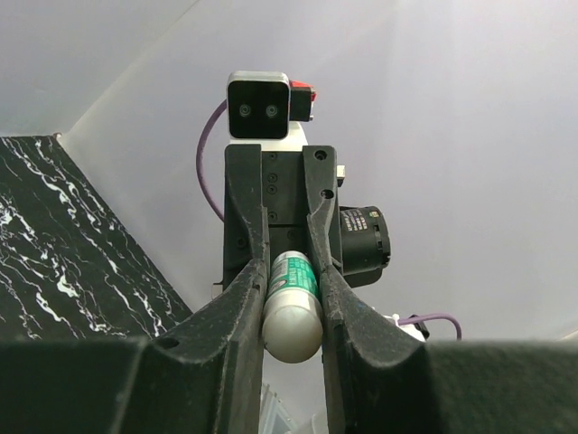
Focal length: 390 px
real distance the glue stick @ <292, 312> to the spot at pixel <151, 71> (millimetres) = 840
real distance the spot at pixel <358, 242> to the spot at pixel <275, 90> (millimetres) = 134
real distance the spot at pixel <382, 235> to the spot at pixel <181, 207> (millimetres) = 640
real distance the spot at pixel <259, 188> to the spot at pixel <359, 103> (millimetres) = 591
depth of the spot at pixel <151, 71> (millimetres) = 824
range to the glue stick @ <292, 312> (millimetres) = 108
